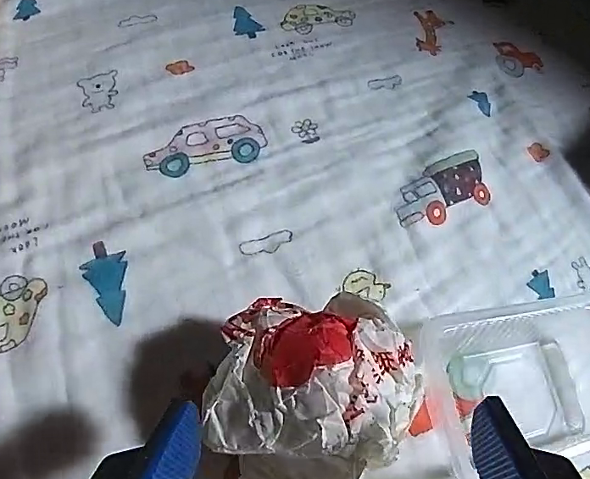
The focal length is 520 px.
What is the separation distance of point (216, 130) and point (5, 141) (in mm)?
95

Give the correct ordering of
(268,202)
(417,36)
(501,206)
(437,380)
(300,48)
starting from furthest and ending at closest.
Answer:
(417,36) > (300,48) > (501,206) > (268,202) > (437,380)

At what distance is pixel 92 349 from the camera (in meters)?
0.161

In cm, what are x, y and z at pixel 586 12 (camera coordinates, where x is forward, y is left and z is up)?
(38.8, -25.9, 21.3)

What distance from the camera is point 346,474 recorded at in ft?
0.405

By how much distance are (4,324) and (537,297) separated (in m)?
0.208

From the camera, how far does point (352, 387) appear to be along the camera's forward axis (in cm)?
12.1

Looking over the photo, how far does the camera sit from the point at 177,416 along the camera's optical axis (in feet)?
0.334

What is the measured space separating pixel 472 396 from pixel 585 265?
0.316ft

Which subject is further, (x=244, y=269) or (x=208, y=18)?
(x=208, y=18)

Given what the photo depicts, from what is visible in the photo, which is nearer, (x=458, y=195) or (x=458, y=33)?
(x=458, y=195)

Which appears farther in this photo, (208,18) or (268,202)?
(208,18)

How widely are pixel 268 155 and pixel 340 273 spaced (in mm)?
62

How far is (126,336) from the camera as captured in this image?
16.6 centimetres

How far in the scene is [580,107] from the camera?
29.1 centimetres

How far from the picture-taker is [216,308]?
17.8 cm

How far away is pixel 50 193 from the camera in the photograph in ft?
0.626

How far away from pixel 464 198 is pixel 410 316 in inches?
2.66

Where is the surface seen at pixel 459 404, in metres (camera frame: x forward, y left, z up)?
(0.172, -0.058, -0.058)

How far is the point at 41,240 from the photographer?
179mm

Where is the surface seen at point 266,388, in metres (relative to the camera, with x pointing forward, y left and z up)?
(0.124, 0.007, -0.037)

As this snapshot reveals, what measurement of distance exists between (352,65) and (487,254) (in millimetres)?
123

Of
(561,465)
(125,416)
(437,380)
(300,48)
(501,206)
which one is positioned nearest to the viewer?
(561,465)
